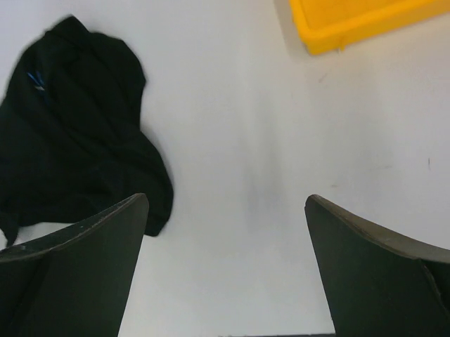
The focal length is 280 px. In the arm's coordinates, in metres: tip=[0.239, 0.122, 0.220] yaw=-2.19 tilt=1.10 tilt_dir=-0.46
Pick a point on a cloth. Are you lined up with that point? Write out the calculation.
Cloth: pixel (77, 154)
Going straight down, the gripper lands at: (278, 213)
Error right in the picture ~ -0.268 m
Error up in the picture ~ 0.084 m
Picture right, in the arm's axes = (cos(yaw), sin(yaw)) = (cos(-2.19), sin(-2.19)) = (-0.580, -0.814)
Picture up, in the arm's axes = (-sin(yaw), cos(yaw)) = (0.814, -0.580)
Move = error right * picture right + error up * picture up = -0.268 * (-0.580, -0.814) + 0.084 * (0.814, -0.580) = (0.224, 0.169) m
Target = tip + move = (0.239, 0.122) + (0.224, 0.169) = (0.463, 0.291) m
Length of the move = sqrt(0.224**2 + 0.169**2) = 0.281 m
Lined up (within 0.02 m)? 0.281 >= 0.02, so no
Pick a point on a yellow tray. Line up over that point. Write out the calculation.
Yellow tray: pixel (355, 26)
Going straight down, the gripper lands at: (278, 213)
Error right in the picture ~ 0.098 m
Error up in the picture ~ 0.191 m
Picture right, in the arm's axes = (cos(yaw), sin(yaw)) = (cos(-2.19), sin(-2.19)) = (-0.580, -0.814)
Picture up, in the arm's axes = (-sin(yaw), cos(yaw)) = (0.814, -0.580)
Move = error right * picture right + error up * picture up = 0.098 * (-0.580, -0.814) + 0.191 * (0.814, -0.580) = (0.099, -0.191) m
Target = tip + move = (0.239, 0.122) + (0.099, -0.191) = (0.338, -0.069) m
Length of the move = sqrt(0.099**2 + (-0.191)**2) = 0.215 m
Lined up before the move (within 0.02 m)? 0.215 >= 0.02, so no
